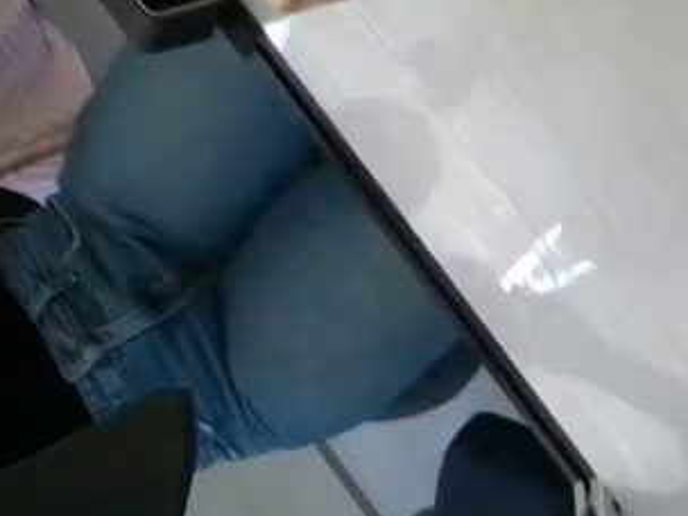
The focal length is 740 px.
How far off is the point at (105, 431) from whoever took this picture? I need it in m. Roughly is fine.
approx. 0.08 meters
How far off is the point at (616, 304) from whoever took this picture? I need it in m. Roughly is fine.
approx. 0.30 meters
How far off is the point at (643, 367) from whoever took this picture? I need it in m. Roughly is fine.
approx. 0.30 meters
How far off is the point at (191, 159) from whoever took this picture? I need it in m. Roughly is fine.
approx. 0.58 meters
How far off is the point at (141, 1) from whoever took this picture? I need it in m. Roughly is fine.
approx. 0.34 meters
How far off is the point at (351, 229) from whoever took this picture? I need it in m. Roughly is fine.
approx. 0.50 meters
